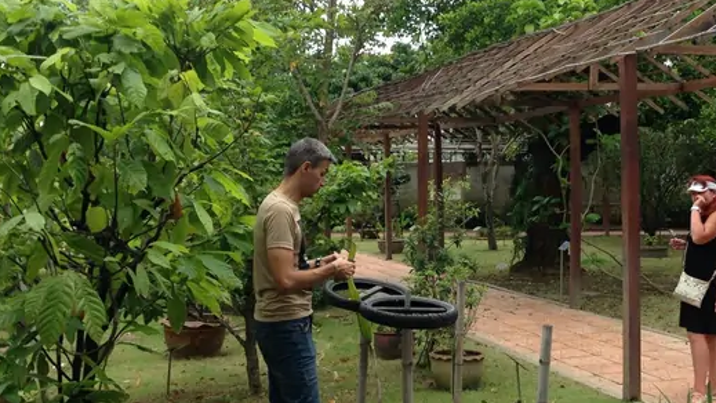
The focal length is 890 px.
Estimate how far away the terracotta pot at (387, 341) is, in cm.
814.8
